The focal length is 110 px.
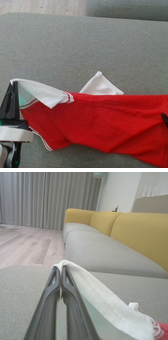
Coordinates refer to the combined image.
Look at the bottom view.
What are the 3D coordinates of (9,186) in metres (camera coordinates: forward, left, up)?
(2.930, 2.101, 2.022)

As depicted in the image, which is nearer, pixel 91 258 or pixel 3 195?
pixel 91 258

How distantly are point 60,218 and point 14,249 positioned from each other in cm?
237.0

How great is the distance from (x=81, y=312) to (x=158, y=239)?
1.03 m

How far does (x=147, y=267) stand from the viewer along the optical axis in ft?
2.38

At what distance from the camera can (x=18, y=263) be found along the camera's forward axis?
3.681 feet

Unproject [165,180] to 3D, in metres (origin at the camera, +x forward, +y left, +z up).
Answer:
(1.680, -1.049, 0.975)

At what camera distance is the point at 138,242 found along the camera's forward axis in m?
1.14

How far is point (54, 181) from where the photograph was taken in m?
3.17

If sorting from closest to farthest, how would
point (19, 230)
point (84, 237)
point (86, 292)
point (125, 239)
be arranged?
point (86, 292) → point (84, 237) → point (125, 239) → point (19, 230)

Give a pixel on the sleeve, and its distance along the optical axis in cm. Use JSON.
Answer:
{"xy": [105, 302], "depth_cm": 10.5}

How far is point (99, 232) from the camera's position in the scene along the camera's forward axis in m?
1.80

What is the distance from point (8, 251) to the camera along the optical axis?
1374 mm

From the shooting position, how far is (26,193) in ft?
10.19

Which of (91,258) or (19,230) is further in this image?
(19,230)

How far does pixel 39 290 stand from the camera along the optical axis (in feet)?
0.96

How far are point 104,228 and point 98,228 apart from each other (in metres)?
0.25

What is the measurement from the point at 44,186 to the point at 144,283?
3670 mm
